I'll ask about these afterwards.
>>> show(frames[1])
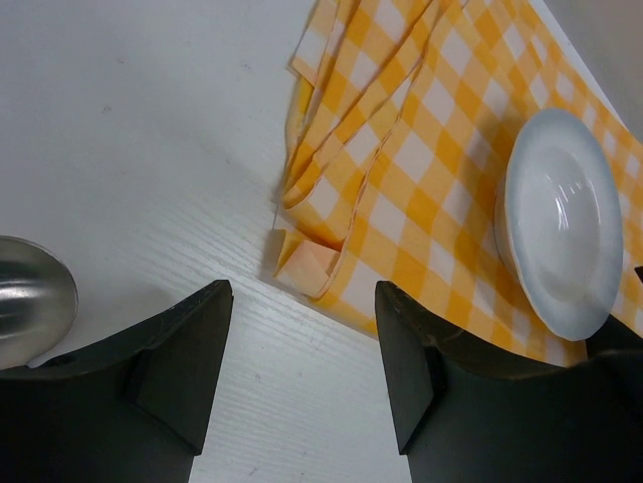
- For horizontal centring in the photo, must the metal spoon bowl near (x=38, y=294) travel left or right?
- Right.
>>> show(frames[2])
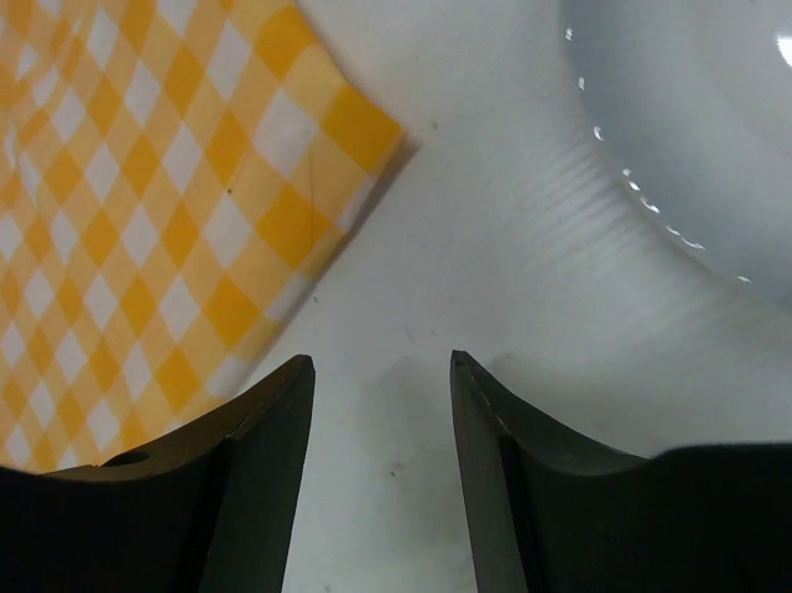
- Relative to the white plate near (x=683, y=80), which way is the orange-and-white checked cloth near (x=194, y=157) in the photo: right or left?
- Left.
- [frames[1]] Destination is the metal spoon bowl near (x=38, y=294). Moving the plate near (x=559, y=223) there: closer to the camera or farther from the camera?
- Closer.
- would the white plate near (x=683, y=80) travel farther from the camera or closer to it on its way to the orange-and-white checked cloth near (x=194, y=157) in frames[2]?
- Farther.
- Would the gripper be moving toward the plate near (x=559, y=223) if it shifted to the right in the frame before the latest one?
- Yes.
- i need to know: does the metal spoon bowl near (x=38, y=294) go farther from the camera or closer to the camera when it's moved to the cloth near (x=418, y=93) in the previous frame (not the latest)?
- Farther.
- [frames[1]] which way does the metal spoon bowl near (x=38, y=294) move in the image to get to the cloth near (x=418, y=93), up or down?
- Up.
